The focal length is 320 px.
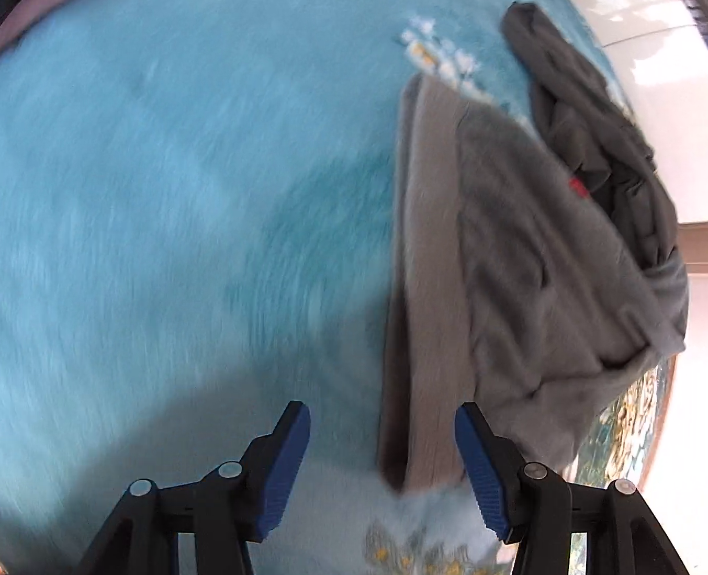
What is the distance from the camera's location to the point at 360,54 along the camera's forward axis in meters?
0.18

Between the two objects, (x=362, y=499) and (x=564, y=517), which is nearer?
(x=564, y=517)

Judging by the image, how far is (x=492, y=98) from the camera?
234 millimetres

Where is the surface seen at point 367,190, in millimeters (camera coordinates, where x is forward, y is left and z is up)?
(173, -7, 54)

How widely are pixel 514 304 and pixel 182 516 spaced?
0.636 ft

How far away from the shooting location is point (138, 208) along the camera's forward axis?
13.0 centimetres

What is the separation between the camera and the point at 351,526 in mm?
146

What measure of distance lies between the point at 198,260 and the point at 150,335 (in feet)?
0.14

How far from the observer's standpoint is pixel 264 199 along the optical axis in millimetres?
156

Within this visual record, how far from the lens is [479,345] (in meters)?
0.17

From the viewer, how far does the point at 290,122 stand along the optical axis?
6.28 inches

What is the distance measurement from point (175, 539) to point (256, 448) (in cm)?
3.9

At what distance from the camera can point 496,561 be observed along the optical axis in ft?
0.62

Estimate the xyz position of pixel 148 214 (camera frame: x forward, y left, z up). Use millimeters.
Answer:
(132, 101, 37)

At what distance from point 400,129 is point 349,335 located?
12.9 cm

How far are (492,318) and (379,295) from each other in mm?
70

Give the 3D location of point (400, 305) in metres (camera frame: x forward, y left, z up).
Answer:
(0.169, -0.025, -0.010)

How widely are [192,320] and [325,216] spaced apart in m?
0.08

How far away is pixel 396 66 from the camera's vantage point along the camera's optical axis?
0.19 metres

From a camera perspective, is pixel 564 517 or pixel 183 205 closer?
pixel 564 517

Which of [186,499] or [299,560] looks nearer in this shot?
[186,499]
